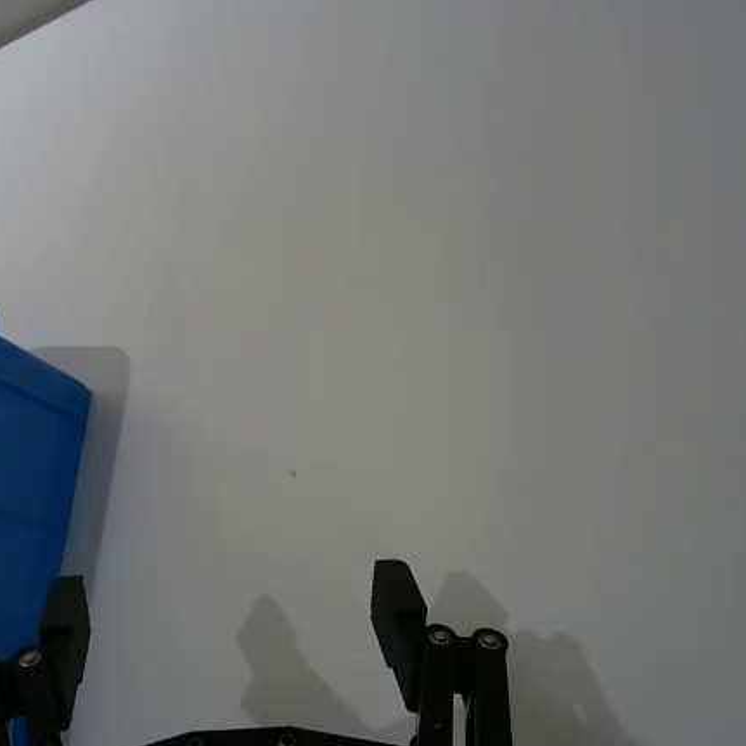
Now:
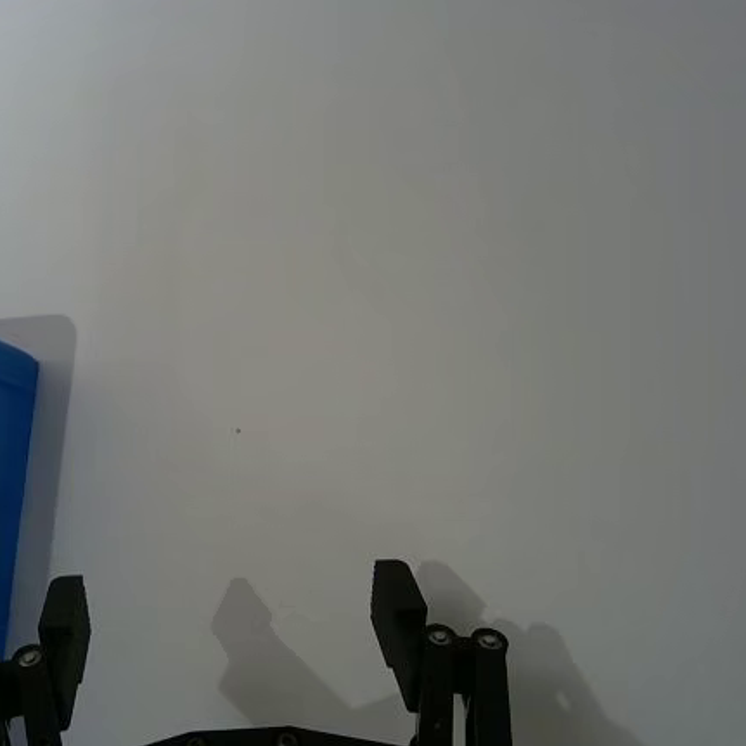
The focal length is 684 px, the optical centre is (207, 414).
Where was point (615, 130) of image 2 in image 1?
[669, 212]
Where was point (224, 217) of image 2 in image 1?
[282, 264]
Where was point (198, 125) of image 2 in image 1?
[259, 175]
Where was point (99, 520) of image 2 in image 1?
[146, 548]
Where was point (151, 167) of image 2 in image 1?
[211, 211]
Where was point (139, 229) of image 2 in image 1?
[196, 269]
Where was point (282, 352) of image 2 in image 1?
[337, 397]
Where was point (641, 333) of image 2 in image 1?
[692, 403]
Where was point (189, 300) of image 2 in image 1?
[245, 341]
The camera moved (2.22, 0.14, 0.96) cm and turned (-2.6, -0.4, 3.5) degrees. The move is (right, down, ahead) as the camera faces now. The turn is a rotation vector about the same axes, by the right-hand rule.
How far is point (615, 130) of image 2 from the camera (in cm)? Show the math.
In image 1: (669, 212)
Lens distortion: small
With the camera's turn undone = (669, 212) rotated by (2.6, 0.4, -3.5) degrees = (669, 148)
Disparity in x = 669 − 615 = 54 px
Pixels from centre = 669 − 207 = 462 px
Depth = (focal length × move right − pixels from centre × move ahead) / disparity = (684 × 2.22 − 462 × 0.96) / 54 = (1518.48 − 443.52) / 54 = 1074.96 / 54 = 19.9 cm
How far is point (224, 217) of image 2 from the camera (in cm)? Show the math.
In image 1: (282, 264)
Lens distortion: small
With the camera's turn undone = (282, 264) rotated by (2.6, 0.4, -3.5) degrees = (277, 226)
Disparity in x = 277 − 224 = 53 px
Pixels from centre = 277 − 207 = 70 px
Depth = (focal length × move right − pixels from centre × move ahead) / disparity = (684 × 2.22 − 70 × 0.96) / 53 = (1518.48 − 67.2) / 53 = 1451.28 / 53 = 27.4 cm
